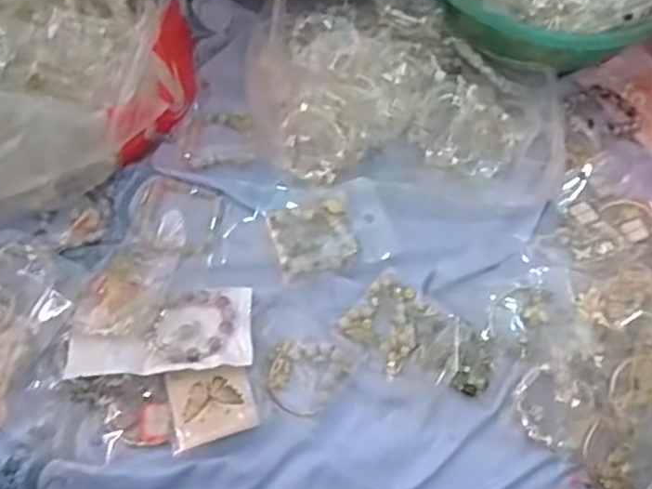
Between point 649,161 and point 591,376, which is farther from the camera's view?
point 649,161

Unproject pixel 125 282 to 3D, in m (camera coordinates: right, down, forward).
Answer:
(-0.143, 0.027, 0.470)

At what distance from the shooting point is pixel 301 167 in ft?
1.778

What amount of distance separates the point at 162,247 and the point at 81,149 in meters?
0.096

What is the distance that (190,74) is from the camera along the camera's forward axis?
0.556 meters

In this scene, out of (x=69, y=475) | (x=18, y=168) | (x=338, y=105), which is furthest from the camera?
(x=338, y=105)

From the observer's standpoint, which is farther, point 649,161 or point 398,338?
point 649,161

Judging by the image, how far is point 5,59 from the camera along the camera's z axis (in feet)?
1.617

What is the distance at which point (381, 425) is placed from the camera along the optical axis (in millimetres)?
455

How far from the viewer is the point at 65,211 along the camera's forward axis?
0.512 m

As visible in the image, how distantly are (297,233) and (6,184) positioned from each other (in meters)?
0.212

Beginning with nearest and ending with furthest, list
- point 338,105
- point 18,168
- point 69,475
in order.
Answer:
point 69,475 < point 18,168 < point 338,105

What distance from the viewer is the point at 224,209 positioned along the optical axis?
519 millimetres

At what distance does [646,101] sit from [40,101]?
0.508 metres

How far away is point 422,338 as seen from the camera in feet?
1.582

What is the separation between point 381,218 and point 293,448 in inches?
7.42

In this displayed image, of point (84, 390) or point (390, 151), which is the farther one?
point (390, 151)

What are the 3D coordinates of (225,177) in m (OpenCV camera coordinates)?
(-0.081, -0.054, 0.530)

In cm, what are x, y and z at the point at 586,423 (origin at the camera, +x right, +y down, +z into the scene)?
(18.0, 12.4, 45.4)

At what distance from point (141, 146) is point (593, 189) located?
0.376 meters

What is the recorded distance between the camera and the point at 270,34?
545mm

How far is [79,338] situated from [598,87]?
0.488 meters

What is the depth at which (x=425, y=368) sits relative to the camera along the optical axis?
475 millimetres
